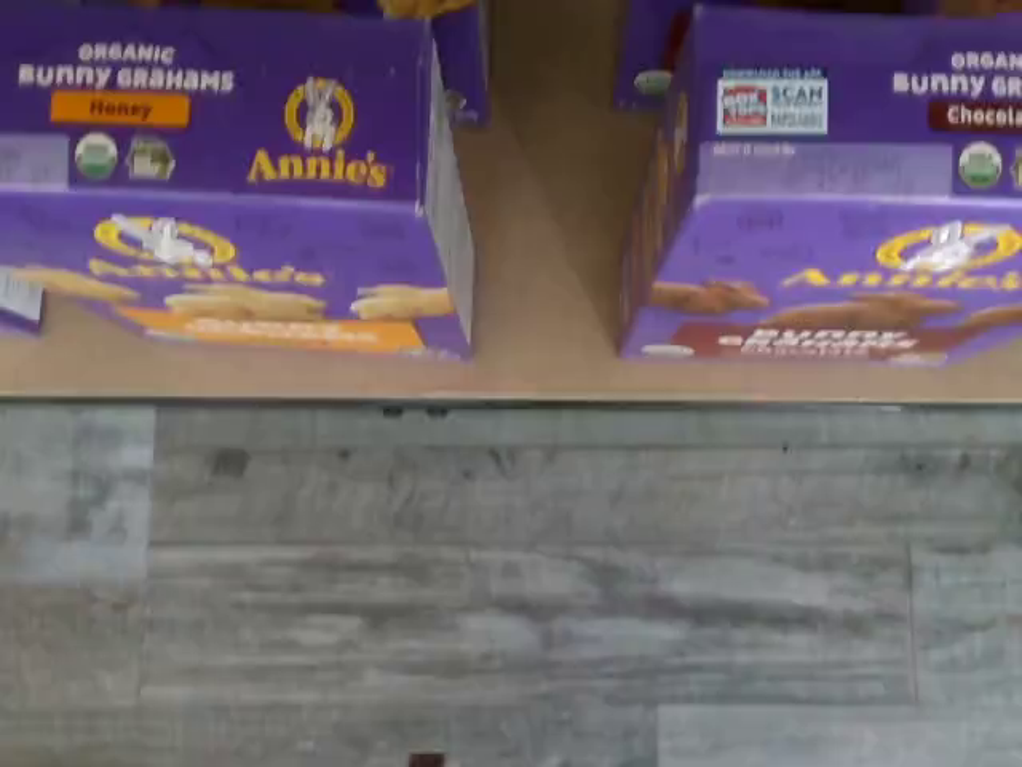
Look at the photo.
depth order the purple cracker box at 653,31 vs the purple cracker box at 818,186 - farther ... The purple cracker box at 653,31.
